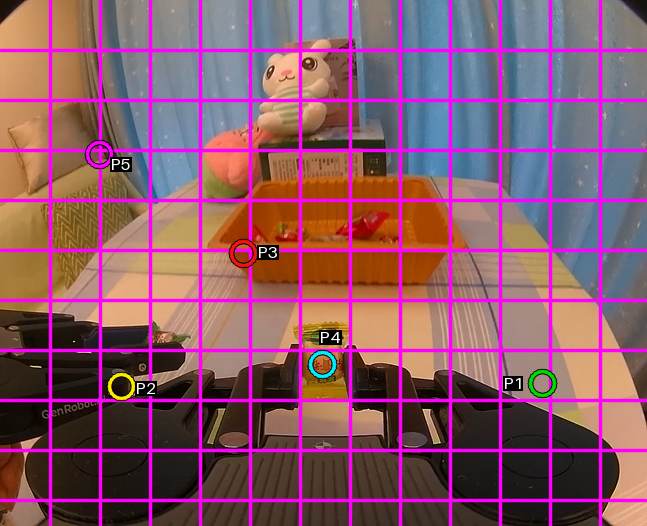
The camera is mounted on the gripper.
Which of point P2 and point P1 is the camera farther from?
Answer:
My answer is point P1.
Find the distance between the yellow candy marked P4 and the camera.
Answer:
Somewhere near 14 centimeters.
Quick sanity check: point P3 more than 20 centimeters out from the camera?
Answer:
Yes.
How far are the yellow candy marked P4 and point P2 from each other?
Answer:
Roughly 10 centimeters.
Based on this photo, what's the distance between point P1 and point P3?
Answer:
My estimate is 34 centimeters.
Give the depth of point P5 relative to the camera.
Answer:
The camera is 111 centimeters from point P5.
